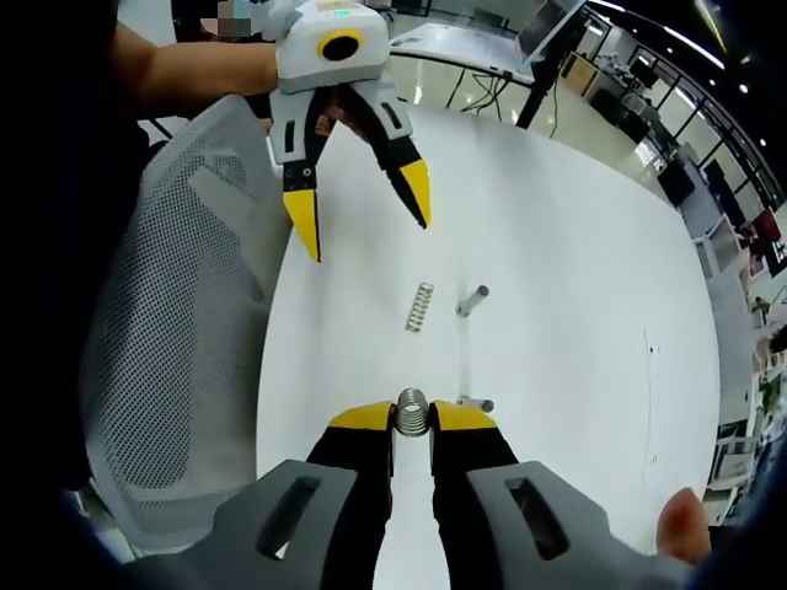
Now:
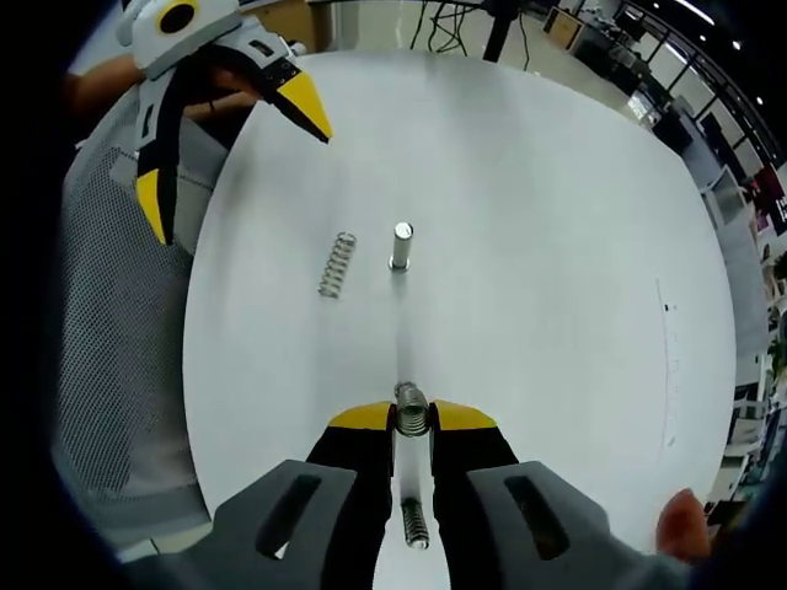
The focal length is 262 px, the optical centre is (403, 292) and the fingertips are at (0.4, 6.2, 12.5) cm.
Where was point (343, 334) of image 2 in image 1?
[422, 361]
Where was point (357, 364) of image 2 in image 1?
[431, 384]
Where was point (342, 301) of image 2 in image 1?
[422, 335]
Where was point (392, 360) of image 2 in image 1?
[457, 384]
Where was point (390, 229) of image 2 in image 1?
[458, 282]
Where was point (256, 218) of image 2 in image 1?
[344, 256]
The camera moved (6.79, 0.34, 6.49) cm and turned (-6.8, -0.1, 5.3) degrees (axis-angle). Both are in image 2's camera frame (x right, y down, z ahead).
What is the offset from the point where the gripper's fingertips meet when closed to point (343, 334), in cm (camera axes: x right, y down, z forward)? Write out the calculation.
Same point in image 1: (422, 361)
Lens distortion: small
With the camera's turn undone = (422, 361) rotated by (6.8, 0.1, -5.3) degrees = (427, 327)
Shift in x = 427 - 343 = 84 px
Pixels from centre = 427 - 403 = 24 px
Depth = (focal length * move right - pixels from centre * move ahead) / shift = (262 * 6.79 - 24 * 6.49) / 84 = (1778.98 - 155.76) / 84 = 1623.22 / 84 = 19.3 cm
Right of the camera: about -4.6 cm
Down from the camera: about 3.2 cm
From the fingertips = (right, down, depth) - fingertips = (-4.6, 3.2, 19.3) - (0.4, 6.2, 12.5) = (-5.0, -3.0, 6.8) cm
Between the fingers? no
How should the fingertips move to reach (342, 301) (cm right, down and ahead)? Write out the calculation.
Same point in image 1: (422, 335)
Lens distortion: small
With the camera's turn undone = (422, 335) rotated by (6.8, 0.1, -5.3) degrees = (425, 302)
Shift in x = 425 - 342 = 83 px
Pixels from centre = 425 - 403 = 22 px
Depth = (focal length * move right - pixels from centre * move ahead) / shift = (262 * 6.79 - 22 * 6.49) / 83 = (1778.98 - 142.78) / 83 = 1636.2 / 83 = 19.7 cm
Right of the camera = (x - centre x) * depth / focal length = (342 - 403) * 19.7 / 262 = -4.6 cm
Down from the camera = (y - centre y) * depth / focal length = (301 - 292) * 19.7 / 262 = 0.7 cm
From the fingertips = (right, down, depth) - fingertips = (-4.6, 0.7, 19.7) - (0.4, 6.2, 12.5) = (-5.0, -5.5, 7.2) cm
Between the fingers? no
